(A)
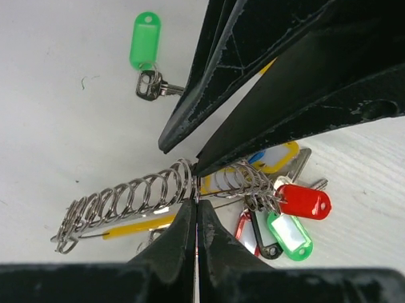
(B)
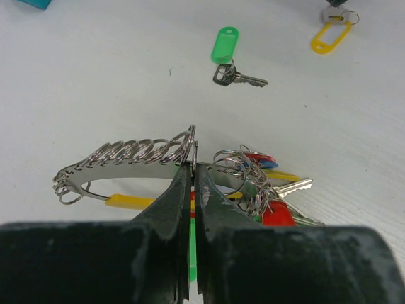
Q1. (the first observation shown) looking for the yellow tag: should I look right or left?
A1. right

